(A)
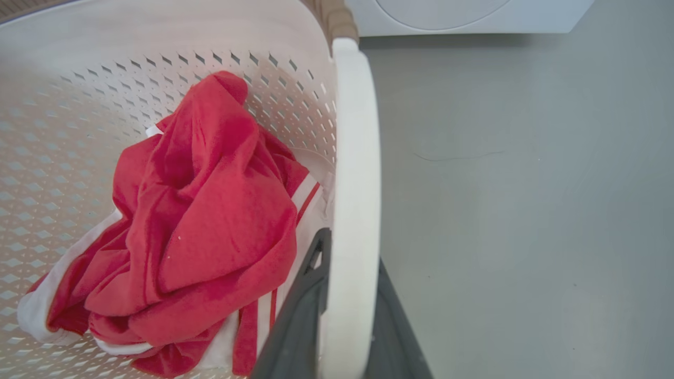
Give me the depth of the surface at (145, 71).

~188 mm.

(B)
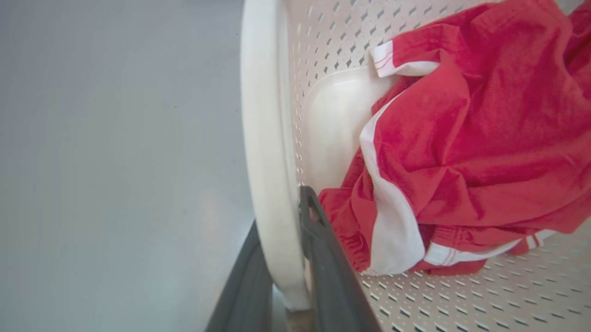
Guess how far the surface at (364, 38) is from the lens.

~195 mm.

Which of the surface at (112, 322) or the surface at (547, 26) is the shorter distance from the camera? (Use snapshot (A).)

The surface at (112, 322).

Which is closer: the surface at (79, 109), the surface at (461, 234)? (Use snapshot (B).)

The surface at (461, 234).

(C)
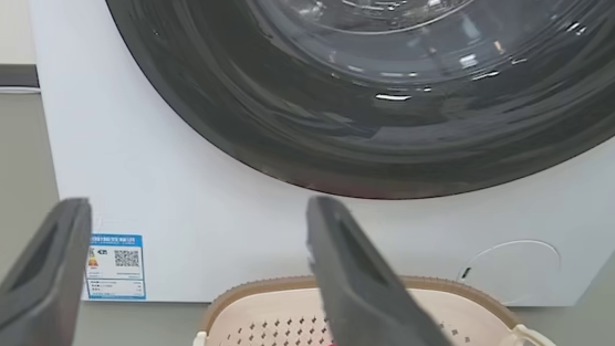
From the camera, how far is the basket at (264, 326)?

~552 mm.

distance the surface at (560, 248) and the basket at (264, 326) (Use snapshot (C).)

~359 mm.

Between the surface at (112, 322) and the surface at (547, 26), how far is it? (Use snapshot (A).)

~381 mm.

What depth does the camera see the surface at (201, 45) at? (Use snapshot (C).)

~417 mm.

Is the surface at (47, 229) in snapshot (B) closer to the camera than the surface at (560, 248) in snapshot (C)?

Yes.

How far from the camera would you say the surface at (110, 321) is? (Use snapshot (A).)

~146 mm.

